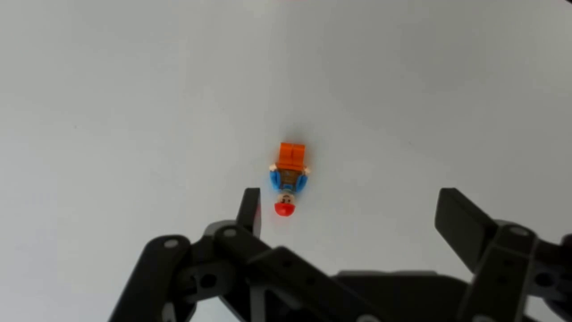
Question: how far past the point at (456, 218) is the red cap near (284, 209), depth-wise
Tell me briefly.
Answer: Just about 4.7 centimetres.

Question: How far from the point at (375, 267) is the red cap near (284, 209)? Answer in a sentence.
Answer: It's about 6.9 centimetres.

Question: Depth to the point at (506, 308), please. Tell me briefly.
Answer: About 7.3 centimetres from the camera.

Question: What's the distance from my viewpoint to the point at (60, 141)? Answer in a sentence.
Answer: It's about 18.7 centimetres away.

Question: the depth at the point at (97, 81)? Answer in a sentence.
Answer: I'd say 19.5 centimetres.

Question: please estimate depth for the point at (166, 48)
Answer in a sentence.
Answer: The camera is 20.4 centimetres from the point at (166, 48).

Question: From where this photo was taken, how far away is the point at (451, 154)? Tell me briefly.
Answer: 22.4 centimetres, roughly.

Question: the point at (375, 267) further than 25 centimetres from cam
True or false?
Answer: false

